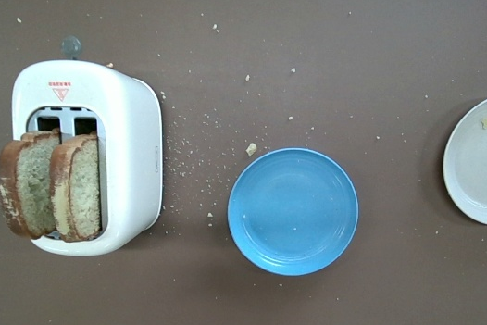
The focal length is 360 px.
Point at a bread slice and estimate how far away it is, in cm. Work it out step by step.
Location: (25, 159)
Edge pixels: (24, 236), (29, 132)
Size in the image = √((29 − 24)² + (236 − 132)²) = 104 px
True size ≈ 10.4 cm
Depth = focal length × true size / size in the image = 360 × 10.4 / 104 = 36.0 cm
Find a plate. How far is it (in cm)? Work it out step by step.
Location: (293, 204)
Edge pixels: (228, 212), (357, 212)
Size in the image = 357 − 228 = 129 px
True size ≈ 19.7 cm
Depth = focal length × true size / size in the image = 360 × 19.7 / 129 = 55.0 cm
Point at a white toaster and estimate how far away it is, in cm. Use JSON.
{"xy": [72, 95], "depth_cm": 38.3}
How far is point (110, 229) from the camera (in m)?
0.41
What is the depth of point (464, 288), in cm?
58.6
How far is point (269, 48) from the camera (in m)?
0.52
